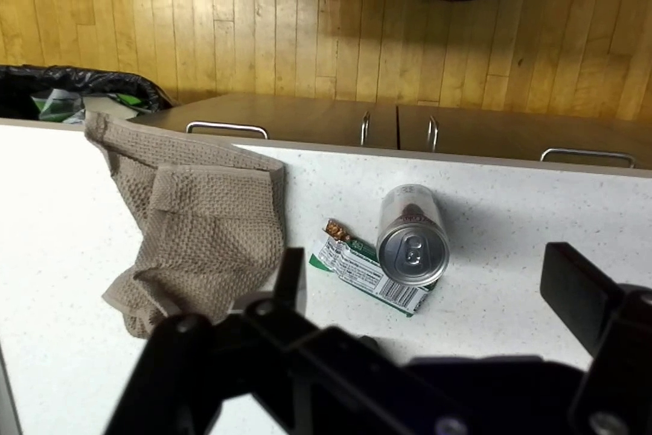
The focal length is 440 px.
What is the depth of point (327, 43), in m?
1.262
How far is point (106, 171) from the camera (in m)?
0.458
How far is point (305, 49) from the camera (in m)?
1.280
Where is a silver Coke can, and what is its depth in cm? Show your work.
Pixel: (413, 248)
Edge pixels: (378, 239), (444, 232)
Apparent size = √((444 − 378)² + (239 − 232)²) = 66 px
True size ≈ 5.3 cm
Distance = focal length × true size / apparent size = 440 × 5.3 / 66 = 35.3 cm
